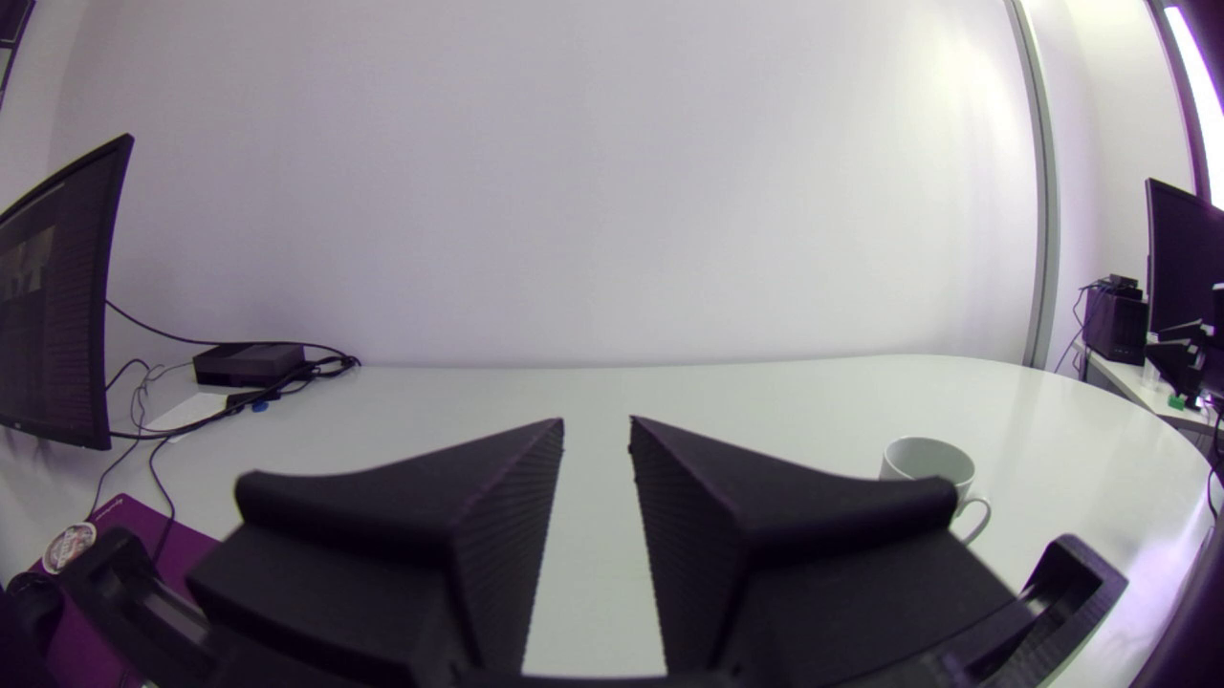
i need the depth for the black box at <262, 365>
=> approximately 61.2 centimeters
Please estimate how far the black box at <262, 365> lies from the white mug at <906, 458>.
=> approximately 91.3 centimeters
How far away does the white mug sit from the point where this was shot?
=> approximately 26.9 centimeters
